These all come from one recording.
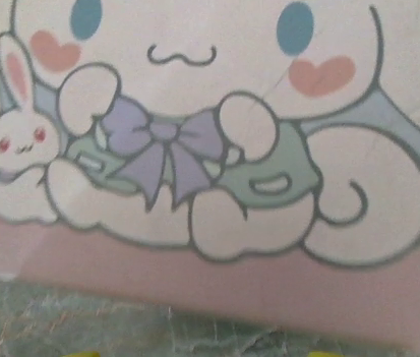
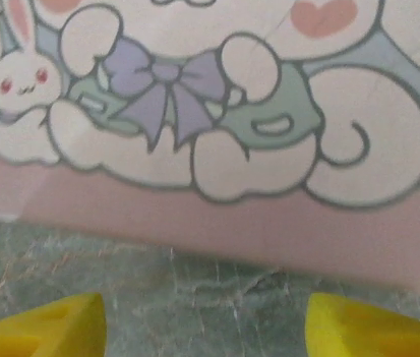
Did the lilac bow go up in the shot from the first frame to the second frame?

yes

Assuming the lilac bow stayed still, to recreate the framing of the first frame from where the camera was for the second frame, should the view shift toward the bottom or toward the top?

toward the top

